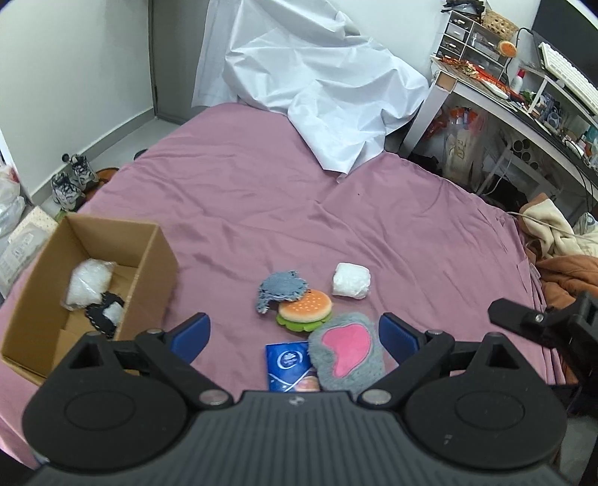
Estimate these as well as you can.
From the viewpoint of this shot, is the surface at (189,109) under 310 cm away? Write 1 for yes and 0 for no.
1

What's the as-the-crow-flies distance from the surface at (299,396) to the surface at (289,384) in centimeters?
21.2

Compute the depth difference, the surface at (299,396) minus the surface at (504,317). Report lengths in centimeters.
-6.8

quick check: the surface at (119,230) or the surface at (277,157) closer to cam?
surface at (119,230)

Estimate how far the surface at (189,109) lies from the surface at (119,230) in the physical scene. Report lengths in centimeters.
133.4

